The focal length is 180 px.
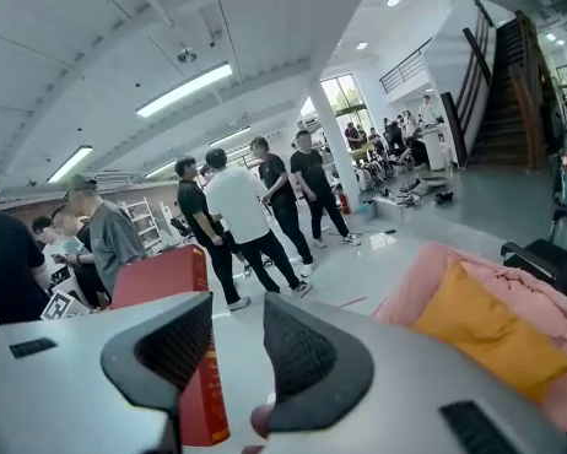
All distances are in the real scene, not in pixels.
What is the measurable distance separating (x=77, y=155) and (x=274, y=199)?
282.8 cm

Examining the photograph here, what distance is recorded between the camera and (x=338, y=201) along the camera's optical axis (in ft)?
12.68

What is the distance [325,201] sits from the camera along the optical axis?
97.06 inches

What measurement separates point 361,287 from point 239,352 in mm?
1230

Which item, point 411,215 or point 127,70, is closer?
point 127,70

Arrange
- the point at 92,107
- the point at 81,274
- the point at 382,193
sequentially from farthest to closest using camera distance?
1. the point at 382,193
2. the point at 92,107
3. the point at 81,274

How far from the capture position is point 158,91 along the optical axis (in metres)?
1.72

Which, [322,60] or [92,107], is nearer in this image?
[92,107]

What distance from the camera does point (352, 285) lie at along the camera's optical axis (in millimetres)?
1832

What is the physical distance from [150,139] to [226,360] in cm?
361.2

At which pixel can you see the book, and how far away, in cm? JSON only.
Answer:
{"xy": [156, 280], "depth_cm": 24.8}

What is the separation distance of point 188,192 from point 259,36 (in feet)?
6.83

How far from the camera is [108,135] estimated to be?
77.70 inches

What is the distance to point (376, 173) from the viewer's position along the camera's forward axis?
363.3 centimetres

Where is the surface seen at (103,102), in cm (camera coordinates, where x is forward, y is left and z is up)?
(127.1, 213.9, 151.3)

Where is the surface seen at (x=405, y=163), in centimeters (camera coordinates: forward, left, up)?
(402.1, -294.5, 139.0)

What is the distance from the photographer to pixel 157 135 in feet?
8.54

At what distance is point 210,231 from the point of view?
1.60m
